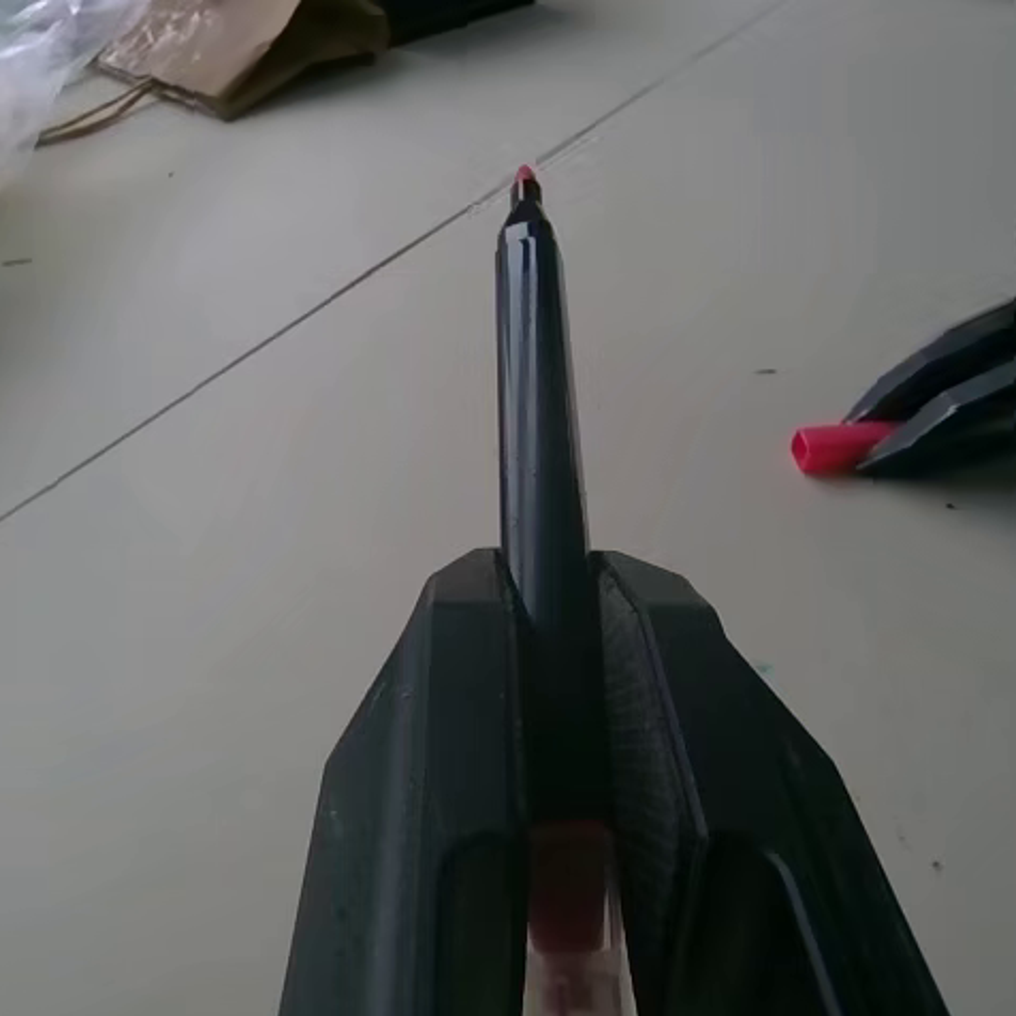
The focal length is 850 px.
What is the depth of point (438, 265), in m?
0.315
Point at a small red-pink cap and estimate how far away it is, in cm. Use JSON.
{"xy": [831, 449], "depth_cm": 22.8}
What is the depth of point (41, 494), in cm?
24.3
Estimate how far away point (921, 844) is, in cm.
16.5
